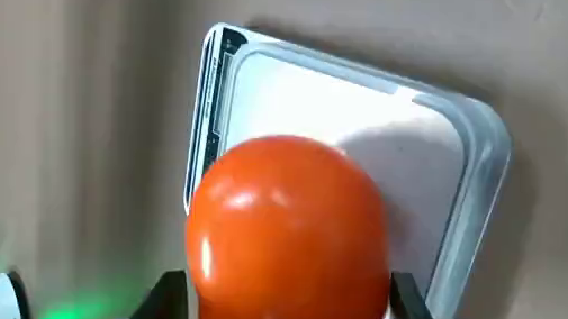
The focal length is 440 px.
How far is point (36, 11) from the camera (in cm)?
53.9
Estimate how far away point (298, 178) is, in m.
0.135
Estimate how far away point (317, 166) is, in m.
0.140
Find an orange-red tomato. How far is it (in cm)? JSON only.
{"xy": [286, 240], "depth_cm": 12.6}
